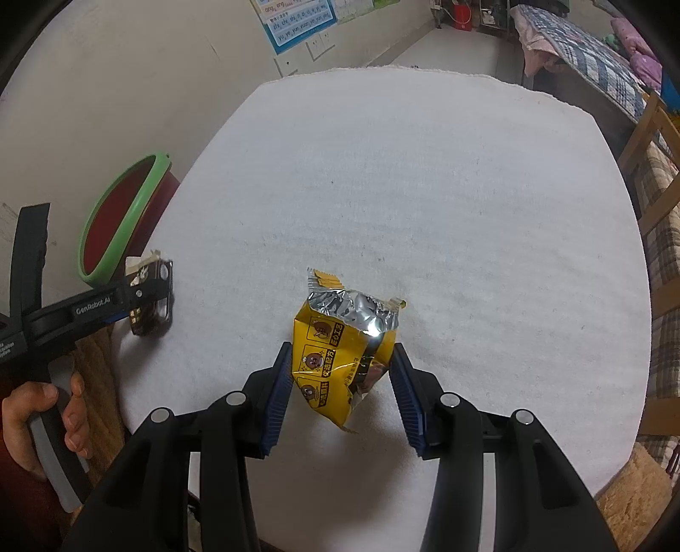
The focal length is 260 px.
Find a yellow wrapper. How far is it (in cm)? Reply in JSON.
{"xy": [338, 361], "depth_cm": 10.6}
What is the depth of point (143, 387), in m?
0.19
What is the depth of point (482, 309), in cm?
14.8
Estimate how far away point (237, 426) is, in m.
0.07
